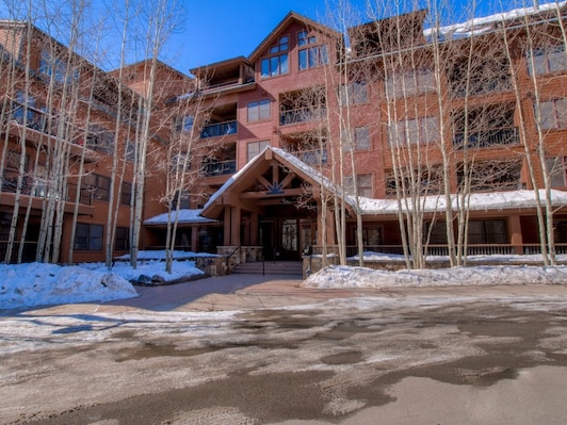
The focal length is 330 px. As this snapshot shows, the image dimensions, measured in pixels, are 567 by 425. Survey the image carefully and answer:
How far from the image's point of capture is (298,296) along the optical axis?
9122mm

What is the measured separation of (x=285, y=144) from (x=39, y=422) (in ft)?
67.5

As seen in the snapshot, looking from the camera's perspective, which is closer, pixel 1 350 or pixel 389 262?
pixel 1 350

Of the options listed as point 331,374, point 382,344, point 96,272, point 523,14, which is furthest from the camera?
point 523,14

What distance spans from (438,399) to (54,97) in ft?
51.1

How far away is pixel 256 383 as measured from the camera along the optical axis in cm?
318

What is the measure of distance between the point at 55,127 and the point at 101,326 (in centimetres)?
1245

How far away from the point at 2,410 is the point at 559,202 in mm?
18923

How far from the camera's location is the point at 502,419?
97.7 inches

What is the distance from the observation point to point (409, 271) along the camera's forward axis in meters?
11.4

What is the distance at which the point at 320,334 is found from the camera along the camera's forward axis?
4993mm

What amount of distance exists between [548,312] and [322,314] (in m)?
4.08

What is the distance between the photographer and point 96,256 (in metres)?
19.0

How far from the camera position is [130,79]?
1501 cm

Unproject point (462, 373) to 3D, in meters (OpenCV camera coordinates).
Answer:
(1.75, 1.58, 3.34)

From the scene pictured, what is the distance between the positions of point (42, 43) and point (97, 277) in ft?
33.3

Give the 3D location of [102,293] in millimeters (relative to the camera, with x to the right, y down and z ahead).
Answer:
(-5216, 2333, 9211)

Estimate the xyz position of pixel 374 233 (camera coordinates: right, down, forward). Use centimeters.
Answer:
(526, 123, 1939)

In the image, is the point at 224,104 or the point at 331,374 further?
the point at 224,104

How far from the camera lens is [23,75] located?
13300 mm

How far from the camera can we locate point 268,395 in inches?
115

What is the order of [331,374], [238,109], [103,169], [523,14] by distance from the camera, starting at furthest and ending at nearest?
[238,109]
[103,169]
[523,14]
[331,374]

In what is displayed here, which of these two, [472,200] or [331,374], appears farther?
[472,200]
